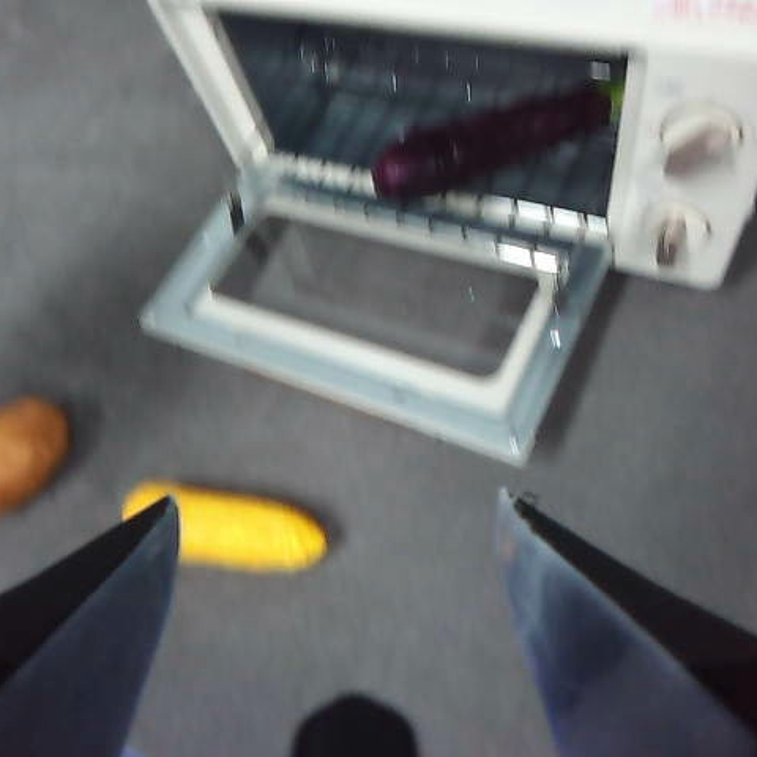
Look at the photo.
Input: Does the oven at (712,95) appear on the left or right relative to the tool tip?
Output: Right, as far as I can tell.
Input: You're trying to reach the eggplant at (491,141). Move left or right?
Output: Confirmed: right.
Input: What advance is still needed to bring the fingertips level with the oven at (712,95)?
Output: 23.7 centimeters more.
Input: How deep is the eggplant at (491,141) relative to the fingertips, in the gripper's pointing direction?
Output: 33.8 centimeters more.
